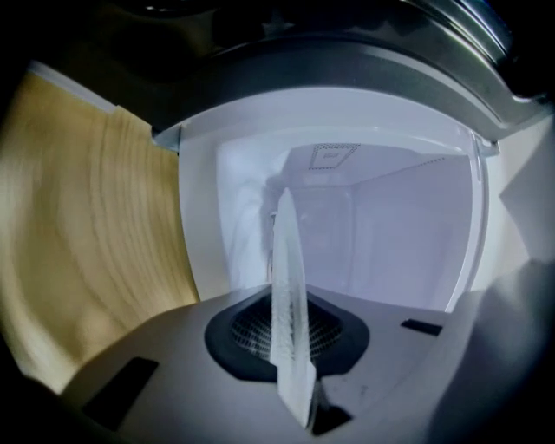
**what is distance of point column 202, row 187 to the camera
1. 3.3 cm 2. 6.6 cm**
2

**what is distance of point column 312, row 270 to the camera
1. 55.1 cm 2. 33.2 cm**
2

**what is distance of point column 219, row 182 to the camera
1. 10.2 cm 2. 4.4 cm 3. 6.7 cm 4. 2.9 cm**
3

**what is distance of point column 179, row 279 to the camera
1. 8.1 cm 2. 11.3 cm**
1

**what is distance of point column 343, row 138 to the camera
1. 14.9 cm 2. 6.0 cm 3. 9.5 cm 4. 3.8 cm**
2

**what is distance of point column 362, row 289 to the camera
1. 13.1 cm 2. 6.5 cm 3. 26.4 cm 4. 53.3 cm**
3

